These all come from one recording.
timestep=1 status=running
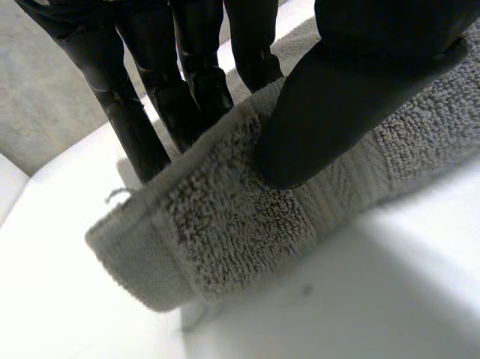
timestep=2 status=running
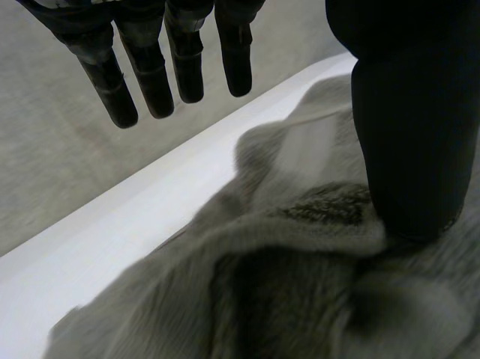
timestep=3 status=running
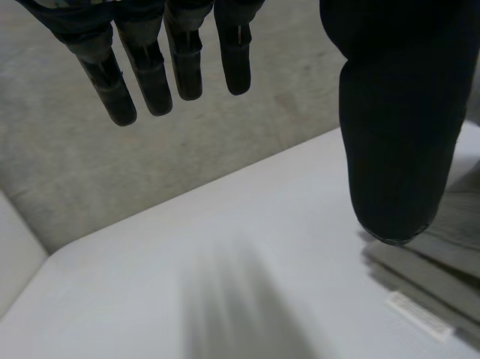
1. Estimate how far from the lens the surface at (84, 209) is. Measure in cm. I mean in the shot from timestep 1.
It's roughly 33.9 centimetres from the lens.
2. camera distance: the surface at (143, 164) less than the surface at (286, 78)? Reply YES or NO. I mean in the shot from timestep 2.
YES
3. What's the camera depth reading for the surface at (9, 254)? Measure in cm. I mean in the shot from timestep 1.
It's about 34.0 centimetres away.
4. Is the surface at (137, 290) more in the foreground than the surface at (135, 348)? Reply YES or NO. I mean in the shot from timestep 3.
NO
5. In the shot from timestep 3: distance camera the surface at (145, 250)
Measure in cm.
Looks like 47.8 centimetres.
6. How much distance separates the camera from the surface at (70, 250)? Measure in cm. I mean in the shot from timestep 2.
I'd say 37.8 centimetres.
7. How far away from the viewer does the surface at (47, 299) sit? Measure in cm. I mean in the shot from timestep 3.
The depth is 44.6 centimetres.
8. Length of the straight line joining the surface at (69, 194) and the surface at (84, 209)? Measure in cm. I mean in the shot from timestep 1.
8.4 centimetres or so.
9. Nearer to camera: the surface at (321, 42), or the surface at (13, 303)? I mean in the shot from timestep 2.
The surface at (13, 303), by the look of it.
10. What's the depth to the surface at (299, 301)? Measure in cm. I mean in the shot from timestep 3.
Around 28.2 centimetres.
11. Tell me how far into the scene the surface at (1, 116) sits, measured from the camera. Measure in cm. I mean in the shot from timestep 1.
Its depth is about 55.0 centimetres.
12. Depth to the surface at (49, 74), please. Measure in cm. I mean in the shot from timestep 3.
53.7 centimetres, roughly.
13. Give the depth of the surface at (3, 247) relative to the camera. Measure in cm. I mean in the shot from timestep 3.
Depth: 50.5 centimetres.
